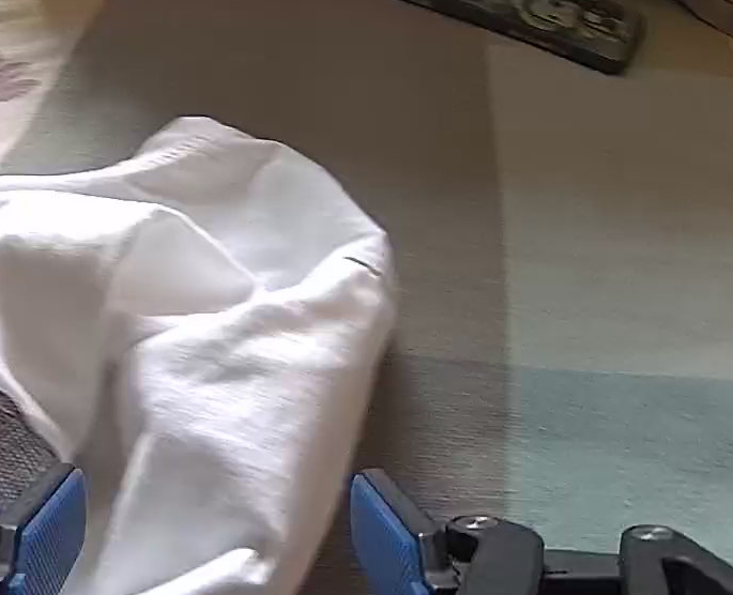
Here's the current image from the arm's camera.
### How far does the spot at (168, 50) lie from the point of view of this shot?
About 17.2 inches

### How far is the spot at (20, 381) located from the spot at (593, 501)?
About 7.3 inches

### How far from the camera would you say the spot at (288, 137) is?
About 15.1 inches

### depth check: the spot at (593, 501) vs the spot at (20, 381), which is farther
The spot at (593, 501)

